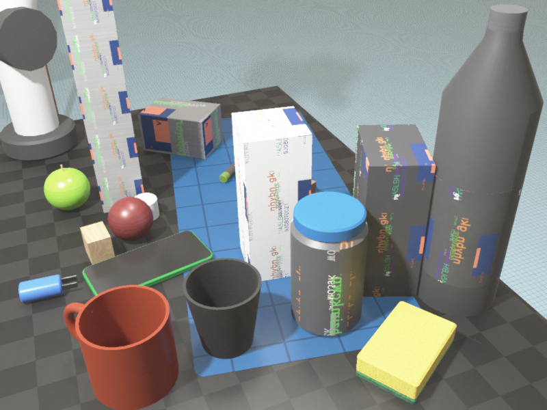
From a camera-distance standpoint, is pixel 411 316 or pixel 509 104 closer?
pixel 509 104

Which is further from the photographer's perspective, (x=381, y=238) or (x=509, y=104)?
(x=381, y=238)

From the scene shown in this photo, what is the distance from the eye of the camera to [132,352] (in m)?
0.484

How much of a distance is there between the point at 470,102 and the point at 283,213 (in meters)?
0.226

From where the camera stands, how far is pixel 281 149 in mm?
580

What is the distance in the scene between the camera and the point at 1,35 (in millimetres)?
817

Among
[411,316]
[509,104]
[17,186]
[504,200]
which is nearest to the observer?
[509,104]

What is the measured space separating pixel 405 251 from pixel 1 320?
1.458 ft

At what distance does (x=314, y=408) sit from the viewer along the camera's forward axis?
518 millimetres

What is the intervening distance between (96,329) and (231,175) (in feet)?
1.224

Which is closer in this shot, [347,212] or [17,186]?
[347,212]

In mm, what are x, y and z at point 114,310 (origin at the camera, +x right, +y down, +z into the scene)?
(-154, 103, 554)

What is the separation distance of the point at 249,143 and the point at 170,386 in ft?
0.806

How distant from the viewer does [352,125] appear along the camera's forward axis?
2439 mm

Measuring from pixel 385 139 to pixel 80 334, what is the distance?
35.3 centimetres

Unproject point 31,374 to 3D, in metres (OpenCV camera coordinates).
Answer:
(-0.237, 0.166, 0.559)

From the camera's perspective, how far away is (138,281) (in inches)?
25.95

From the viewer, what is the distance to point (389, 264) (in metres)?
0.615

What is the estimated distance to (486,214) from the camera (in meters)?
0.542

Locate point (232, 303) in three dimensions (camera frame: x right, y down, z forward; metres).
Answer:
(-0.043, 0.104, 0.600)

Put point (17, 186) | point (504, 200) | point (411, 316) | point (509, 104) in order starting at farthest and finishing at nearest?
point (17, 186) → point (411, 316) → point (504, 200) → point (509, 104)

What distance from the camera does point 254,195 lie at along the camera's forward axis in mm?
602

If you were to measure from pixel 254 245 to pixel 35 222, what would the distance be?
33.8cm
